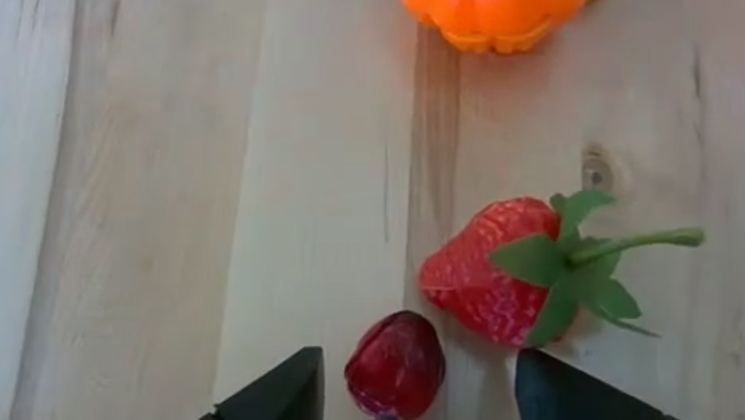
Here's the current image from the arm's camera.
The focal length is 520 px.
- If the end effector should aim straight at the strawberry at x=515, y=274, what in-plane move is needed?
- Right by 0.7 inches, up by 0.9 inches.
